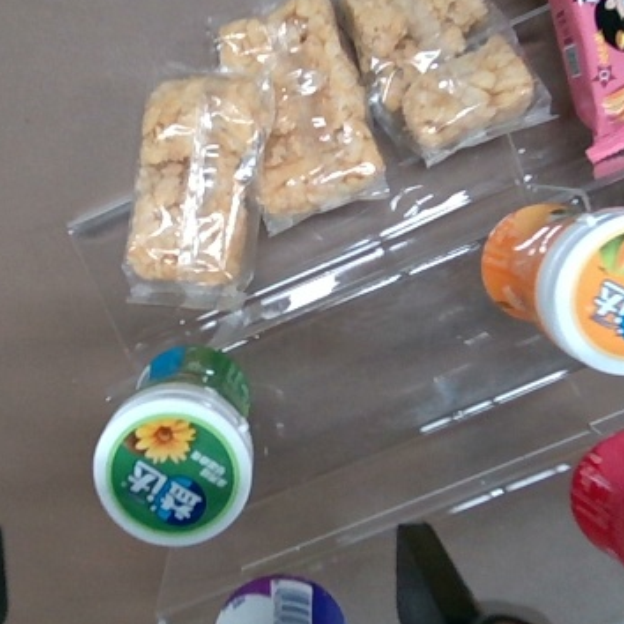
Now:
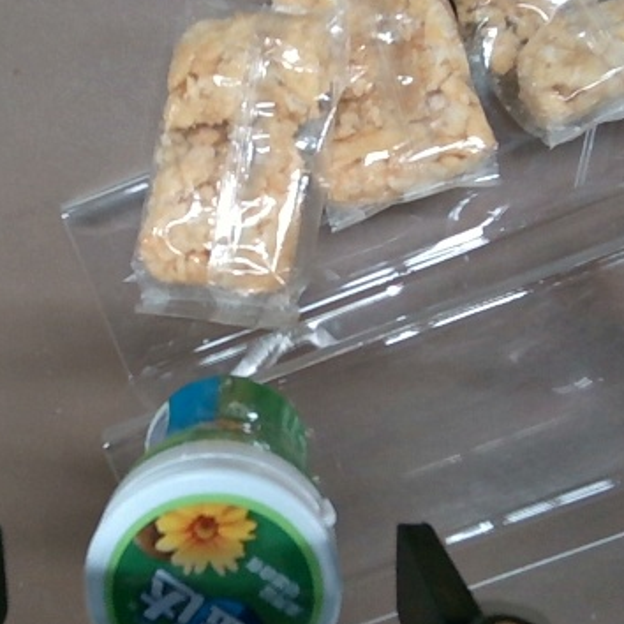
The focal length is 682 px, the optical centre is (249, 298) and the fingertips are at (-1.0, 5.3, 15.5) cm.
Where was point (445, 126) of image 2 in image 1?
[346, 155]
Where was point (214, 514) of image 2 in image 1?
[169, 425]
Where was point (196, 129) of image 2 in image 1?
[165, 164]
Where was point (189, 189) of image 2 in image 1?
[161, 210]
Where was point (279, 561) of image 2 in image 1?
[211, 453]
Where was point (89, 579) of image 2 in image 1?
[96, 467]
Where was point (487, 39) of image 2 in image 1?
[381, 85]
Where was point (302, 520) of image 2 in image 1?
[224, 428]
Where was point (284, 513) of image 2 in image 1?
[213, 424]
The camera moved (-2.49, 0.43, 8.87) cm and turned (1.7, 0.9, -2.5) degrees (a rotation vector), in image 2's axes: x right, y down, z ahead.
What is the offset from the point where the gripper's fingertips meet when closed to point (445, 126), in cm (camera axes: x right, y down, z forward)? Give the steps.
Same point in image 1: (346, 155)
Lens distortion: small
Without the rotation = (346, 155) rotated by (-1.7, -0.9, 2.5) degrees = (340, 180)
Shift in x = 340 − 445 = -105 px
Pixels from centre = 340 − 249 = 91 px
Depth = (focal length × move right − pixels from centre × move ahead) ÷ shift = (682 × (-2.49) − 91 × 8.87) ÷ (-105) = (-1698.18 − 807.17) ÷ (-105) = -2505.35 ÷ (-105) = 23.9 cm
Right of the camera = (x − centre x) × depth ÷ focal length = (445 − 249) × 23.9 ÷ 682 = 6.9 cm
Down from the camera = (y − centre y) × depth ÷ focal length = (126 − 298) × 23.9 ÷ 682 = -6.0 cm
From the fingertips = (right, down, depth) − fingertips = (6.9, -6.0, 23.9) − (-1.0, 5.3, 15.5) = (7.9, -11.3, 8.4) cm
Between the fingers? no
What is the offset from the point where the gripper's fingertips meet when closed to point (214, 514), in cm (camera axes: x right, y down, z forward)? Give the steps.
Same point in image 1: (169, 425)
Lens distortion: small
Without the rotation = (169, 425) rotated by (-1.7, -0.9, 2.5) degrees = (152, 442)
Shift in y = 442 − 514 = -72 px
Pixels from centre = 442 − 298 = 144 px
Depth = (focal length × move down − pixels from centre × move ahead) ÷ shift = (682 × 0.43 − 144 × 8.87) ÷ (-72) = (293.26 − 1277.28) ÷ (-72) = -984.02 ÷ (-72) = 13.7 cm
Right of the camera = (x − centre x) × depth ÷ focal length = (214 − 249) × 13.7 ÷ 682 = -0.7 cm
Down from the camera = (y − centre y) × depth ÷ focal length = (514 − 298) × 13.7 ÷ 682 = 4.3 cm
From the fingertips = (right, down, depth) − fingertips = (-0.7, 4.3, 13.7) − (-1.0, 5.3, 15.5) = (0.3, -1.0, -1.8) cm
Between the fingers? maybe
